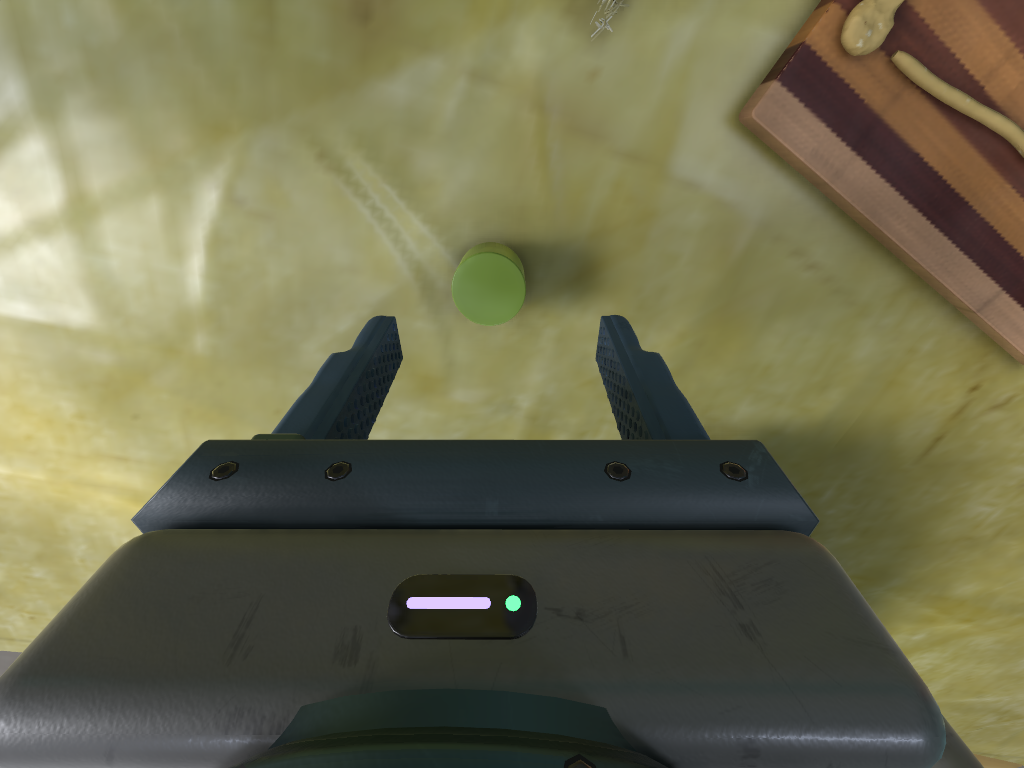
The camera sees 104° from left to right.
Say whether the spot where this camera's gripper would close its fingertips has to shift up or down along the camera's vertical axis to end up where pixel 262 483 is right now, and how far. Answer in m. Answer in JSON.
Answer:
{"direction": "down", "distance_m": 0.036}

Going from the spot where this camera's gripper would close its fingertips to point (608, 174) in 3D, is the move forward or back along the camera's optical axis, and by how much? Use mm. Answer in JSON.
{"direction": "forward", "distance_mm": 91}

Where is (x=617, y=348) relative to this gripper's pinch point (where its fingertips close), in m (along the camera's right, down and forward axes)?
(0.041, 0.007, -0.028)

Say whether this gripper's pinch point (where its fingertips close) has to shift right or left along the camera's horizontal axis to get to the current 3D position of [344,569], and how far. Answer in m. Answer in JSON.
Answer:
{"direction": "left", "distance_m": 0.018}

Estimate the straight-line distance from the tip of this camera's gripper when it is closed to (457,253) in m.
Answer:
0.14

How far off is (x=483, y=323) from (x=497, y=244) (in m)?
0.06

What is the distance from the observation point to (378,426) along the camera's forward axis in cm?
34.5

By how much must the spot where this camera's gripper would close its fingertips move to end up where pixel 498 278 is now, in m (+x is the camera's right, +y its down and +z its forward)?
(-0.003, -0.046, 0.084)

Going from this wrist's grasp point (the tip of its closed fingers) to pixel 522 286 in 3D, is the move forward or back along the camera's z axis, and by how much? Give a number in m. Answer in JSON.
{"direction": "forward", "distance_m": 0.086}

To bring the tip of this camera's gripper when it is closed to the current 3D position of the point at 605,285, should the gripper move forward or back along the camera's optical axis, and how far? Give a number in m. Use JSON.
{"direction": "forward", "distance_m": 0.124}

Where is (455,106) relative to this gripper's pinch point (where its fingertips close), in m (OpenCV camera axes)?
(-0.028, -0.145, 0.072)

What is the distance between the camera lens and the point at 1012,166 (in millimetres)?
237

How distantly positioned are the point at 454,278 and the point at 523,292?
44mm

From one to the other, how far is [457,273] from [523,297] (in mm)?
43

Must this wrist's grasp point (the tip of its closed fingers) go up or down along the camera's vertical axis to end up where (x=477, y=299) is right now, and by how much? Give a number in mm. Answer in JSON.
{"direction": "up", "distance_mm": 35}

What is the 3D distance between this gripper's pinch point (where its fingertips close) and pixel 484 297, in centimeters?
9.7

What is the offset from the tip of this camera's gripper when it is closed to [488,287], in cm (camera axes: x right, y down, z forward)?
(-0.9, -4.1, 8.6)

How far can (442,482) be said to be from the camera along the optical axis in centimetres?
7.0

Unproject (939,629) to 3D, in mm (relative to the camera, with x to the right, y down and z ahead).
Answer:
(526, 302, 490)

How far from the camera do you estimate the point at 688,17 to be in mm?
217
